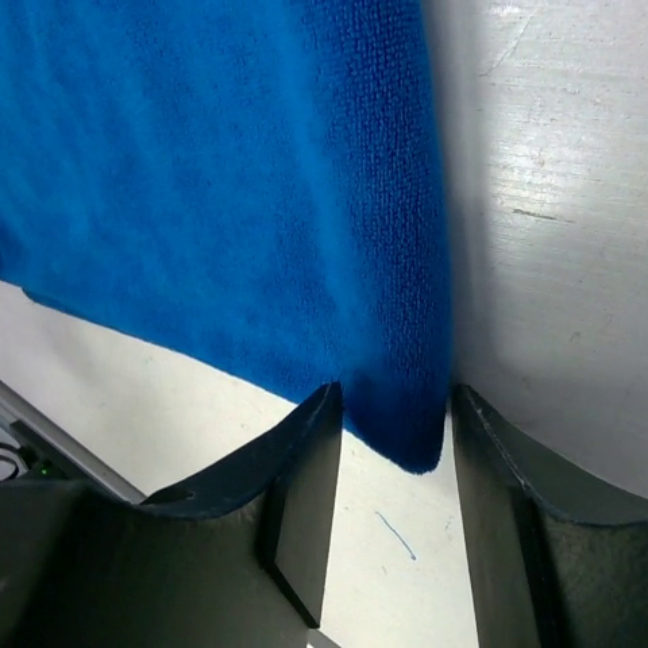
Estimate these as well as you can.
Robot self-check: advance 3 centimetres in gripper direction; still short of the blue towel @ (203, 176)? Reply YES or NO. YES
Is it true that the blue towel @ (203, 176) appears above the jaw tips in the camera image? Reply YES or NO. YES
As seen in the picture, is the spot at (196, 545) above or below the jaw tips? Below
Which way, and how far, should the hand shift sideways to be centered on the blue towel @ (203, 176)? Left 6.0 centimetres
